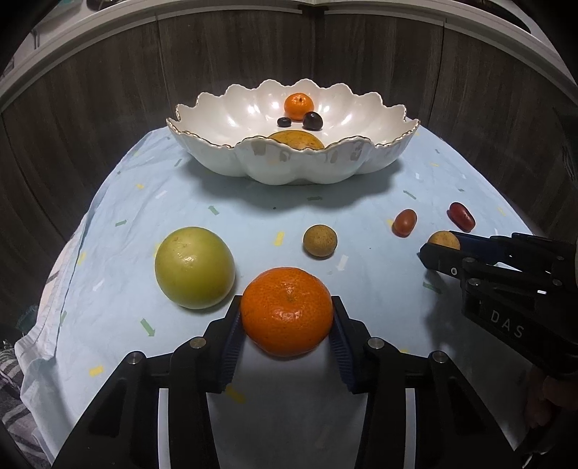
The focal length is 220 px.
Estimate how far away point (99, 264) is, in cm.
14.3
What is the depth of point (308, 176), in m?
0.167
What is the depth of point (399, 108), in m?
0.221
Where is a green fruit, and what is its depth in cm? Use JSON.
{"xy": [193, 261], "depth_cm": 10.4}
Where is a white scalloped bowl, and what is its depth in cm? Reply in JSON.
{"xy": [239, 129], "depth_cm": 28.5}
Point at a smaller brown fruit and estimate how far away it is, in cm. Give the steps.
Position in the image: (320, 240)
Edges: (303, 240), (337, 240)
Apparent size = 337 - 303 = 34 px
True size ~ 2.3 cm
Depth = focal length * true size / apparent size = 220 * 2.3 / 34 = 14.9 cm
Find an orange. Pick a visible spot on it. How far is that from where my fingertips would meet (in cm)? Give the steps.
Where the fingertips would meet: at (286, 302), depth ~ 13.1 cm
Orange: at (285, 306), depth ~ 9.2 cm
Forward = object depth - fingertip depth = 9.2 - 13.1 = -3.9 cm
Right of the fingertips ~ 0.0 cm
Down from the fingertips ~ -0.9 cm
Total distance = sqrt(forward**2 + right**2 + down**2) = sqrt((-3.9)**2 + 0.0**2 + (-0.9)**2) = 4.0 cm
